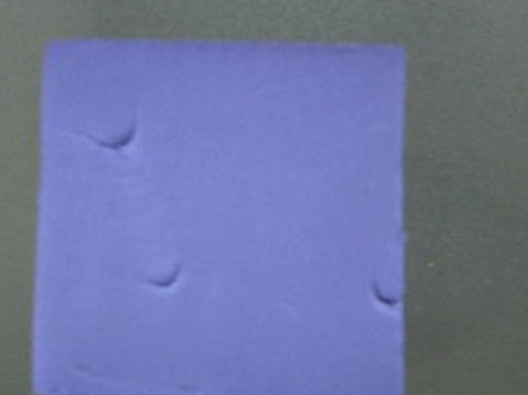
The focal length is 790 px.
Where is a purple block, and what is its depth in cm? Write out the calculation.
Pixel: (222, 188)
Endpoints: (40, 216), (401, 228)
Size in pixels = sqrt((401 - 40)^2 + (228 - 216)^2) = 361 px
Physical size: about 6.0 cm
Depth = focal length * physical size / size in pixels = 790 * 6.0 / 361 = 13.1 cm
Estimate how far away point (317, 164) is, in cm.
12.9
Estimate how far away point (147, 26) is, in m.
0.19
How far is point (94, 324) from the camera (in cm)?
12.9
